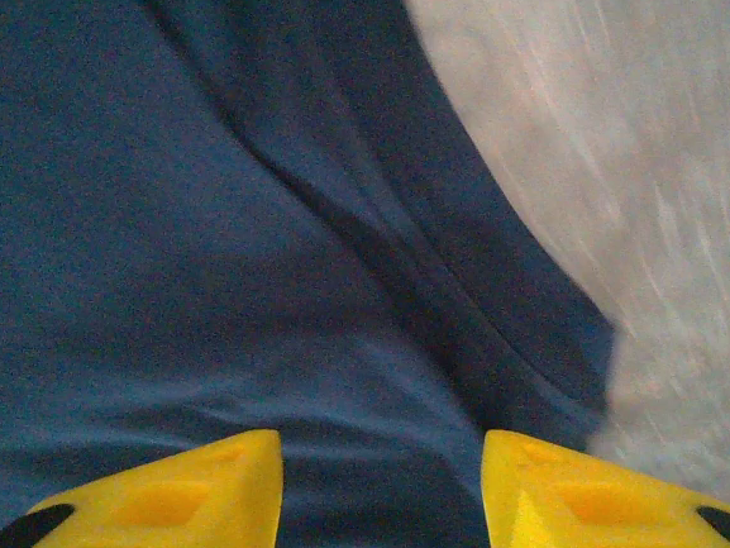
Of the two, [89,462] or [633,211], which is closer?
[633,211]

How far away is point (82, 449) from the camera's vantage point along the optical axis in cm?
15.7

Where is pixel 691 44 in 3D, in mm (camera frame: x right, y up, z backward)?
(80, 56, -117)

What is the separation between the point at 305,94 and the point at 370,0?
0.089 ft

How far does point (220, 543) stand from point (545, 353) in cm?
10.6

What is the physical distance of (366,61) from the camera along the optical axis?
12.2 cm

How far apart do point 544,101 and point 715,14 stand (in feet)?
0.146

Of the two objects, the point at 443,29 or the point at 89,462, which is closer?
the point at 443,29

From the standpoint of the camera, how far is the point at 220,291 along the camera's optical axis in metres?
0.141

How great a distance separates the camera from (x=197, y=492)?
7.1cm

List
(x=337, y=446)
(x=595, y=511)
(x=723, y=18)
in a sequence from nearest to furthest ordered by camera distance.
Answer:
(x=595, y=511) < (x=723, y=18) < (x=337, y=446)

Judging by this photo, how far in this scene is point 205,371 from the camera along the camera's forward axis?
148 mm

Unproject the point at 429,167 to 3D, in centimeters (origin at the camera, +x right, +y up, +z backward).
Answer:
(1.7, 2.8, -12.9)

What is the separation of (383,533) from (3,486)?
0.405ft

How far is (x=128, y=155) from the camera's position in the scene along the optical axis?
0.433 ft

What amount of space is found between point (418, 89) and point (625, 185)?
0.197ft

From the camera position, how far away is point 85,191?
13.5 cm

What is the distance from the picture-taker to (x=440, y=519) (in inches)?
6.22

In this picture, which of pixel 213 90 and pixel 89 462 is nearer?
pixel 213 90

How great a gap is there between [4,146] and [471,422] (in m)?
0.150

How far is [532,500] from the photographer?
0.214ft

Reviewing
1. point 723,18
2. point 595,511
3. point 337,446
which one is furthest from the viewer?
point 337,446

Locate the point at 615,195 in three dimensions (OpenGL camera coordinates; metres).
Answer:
(0.066, 0.021, -0.128)
